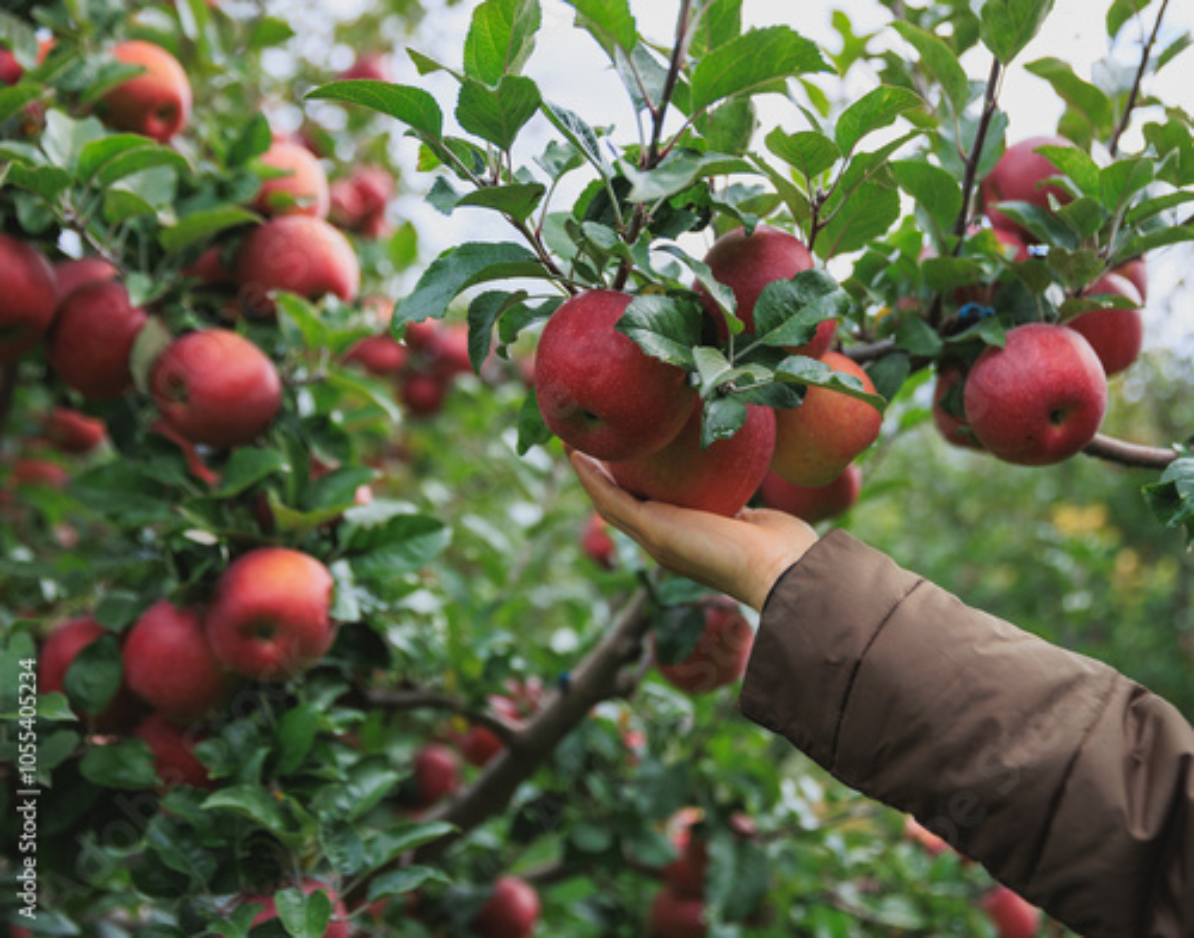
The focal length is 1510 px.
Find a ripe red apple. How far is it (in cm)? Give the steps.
Position in the image: (607, 383)
Edges: (555, 313), (657, 449)
Size in the image = √((657 - 555)² + (449 - 313)²) = 170 px
Physical size ≈ 8.9 cm
Depth = focal length · physical size / size in the image = 1510 · 8.9 / 170 = 79.1 cm
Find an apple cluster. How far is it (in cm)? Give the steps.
Position in the image: (672, 406)
Edges: (536, 373), (879, 418)
Size in the image = √((879 - 536)² + (418 - 373)²) = 346 px
Physical size ≈ 19.1 cm
Depth = focal length · physical size / size in the image = 1510 · 19.1 / 346 = 83.4 cm
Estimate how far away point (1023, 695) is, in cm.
78.1
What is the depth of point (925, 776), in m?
0.785
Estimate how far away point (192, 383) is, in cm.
109.4
